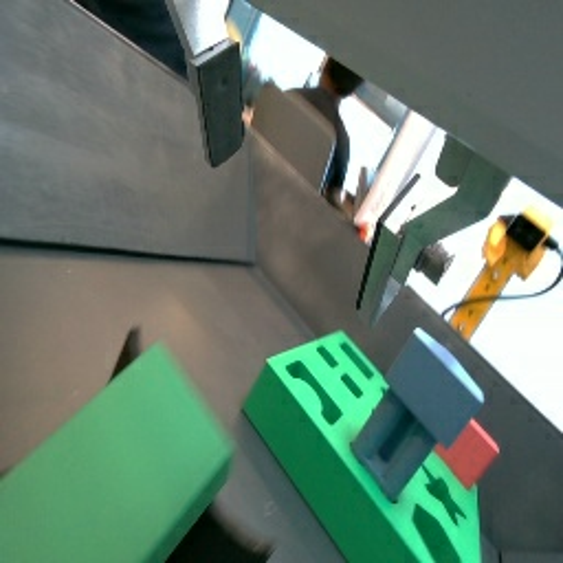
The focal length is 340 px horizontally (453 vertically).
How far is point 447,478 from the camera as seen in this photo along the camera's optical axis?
39.6 cm

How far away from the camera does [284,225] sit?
2.110 feet

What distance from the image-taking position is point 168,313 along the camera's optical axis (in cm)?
37.8

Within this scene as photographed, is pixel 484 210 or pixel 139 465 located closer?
pixel 484 210

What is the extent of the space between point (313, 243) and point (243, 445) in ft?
1.184

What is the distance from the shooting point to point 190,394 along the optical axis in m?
0.163

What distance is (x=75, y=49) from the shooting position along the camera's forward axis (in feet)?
1.222

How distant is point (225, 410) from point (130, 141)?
0.900 feet

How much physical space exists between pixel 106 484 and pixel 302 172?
4.442ft

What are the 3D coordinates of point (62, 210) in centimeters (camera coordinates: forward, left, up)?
(33.8, 21.1, 5.3)

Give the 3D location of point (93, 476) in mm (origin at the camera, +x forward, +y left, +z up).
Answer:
(140, 75, -60)

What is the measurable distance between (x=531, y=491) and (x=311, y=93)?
57.42 inches

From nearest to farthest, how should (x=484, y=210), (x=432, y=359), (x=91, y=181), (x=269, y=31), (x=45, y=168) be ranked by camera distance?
(x=484, y=210), (x=432, y=359), (x=45, y=168), (x=91, y=181), (x=269, y=31)

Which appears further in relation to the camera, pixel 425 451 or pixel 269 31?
pixel 269 31

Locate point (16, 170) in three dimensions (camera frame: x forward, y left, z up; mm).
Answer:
(306, 233, 75)

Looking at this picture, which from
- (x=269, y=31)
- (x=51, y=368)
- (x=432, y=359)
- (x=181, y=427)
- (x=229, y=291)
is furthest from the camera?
(x=269, y=31)

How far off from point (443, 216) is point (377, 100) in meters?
3.167

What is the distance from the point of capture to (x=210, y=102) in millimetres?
145

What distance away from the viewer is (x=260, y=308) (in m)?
0.539

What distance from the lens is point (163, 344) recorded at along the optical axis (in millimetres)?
339

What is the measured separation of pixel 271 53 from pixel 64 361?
3227mm

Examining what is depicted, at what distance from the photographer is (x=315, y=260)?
613 mm

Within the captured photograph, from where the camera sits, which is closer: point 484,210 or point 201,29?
point 484,210
